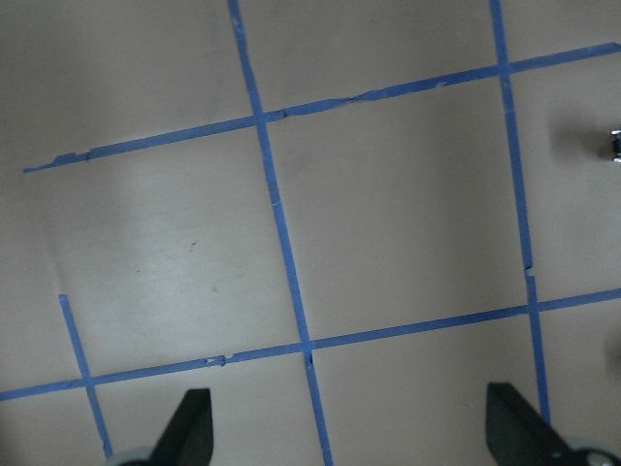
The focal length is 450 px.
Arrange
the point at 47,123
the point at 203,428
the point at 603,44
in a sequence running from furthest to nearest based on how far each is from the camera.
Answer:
the point at 47,123
the point at 603,44
the point at 203,428

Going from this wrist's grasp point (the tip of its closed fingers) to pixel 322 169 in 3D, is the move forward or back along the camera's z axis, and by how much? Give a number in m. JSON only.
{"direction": "forward", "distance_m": 0.290}

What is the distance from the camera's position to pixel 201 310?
48.1cm

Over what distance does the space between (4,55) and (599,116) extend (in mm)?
583

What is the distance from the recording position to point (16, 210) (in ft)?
1.542

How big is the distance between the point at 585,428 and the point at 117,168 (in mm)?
567

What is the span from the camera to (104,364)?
1.628 ft

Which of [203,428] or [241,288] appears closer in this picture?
[203,428]

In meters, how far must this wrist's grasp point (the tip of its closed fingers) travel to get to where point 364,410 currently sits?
0.363

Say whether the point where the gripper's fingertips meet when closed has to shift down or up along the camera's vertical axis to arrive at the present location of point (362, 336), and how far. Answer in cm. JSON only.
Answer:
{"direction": "down", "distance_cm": 5.2}

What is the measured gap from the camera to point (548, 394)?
482mm

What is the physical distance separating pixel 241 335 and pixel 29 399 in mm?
257

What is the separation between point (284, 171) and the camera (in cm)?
45.2

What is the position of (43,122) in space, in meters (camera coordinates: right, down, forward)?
(-0.272, -0.111, 0.453)

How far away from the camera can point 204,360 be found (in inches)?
19.29

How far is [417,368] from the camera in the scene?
0.482 meters

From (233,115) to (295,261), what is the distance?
15.9 cm

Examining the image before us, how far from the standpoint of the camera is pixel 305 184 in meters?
0.454

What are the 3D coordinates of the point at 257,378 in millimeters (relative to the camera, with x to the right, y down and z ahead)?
(-60, 158, 492)

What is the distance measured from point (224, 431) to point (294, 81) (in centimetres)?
38.4

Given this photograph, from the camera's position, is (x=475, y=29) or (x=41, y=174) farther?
(x=41, y=174)

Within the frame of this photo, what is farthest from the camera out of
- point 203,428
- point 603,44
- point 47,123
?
point 47,123

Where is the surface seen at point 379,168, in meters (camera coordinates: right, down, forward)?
(0.067, -0.064, 0.448)

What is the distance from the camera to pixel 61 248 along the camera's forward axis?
475 mm

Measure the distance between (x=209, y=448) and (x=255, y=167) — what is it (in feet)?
1.113

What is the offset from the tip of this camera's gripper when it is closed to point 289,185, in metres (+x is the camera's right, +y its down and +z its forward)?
(-0.035, -0.105, 0.294)
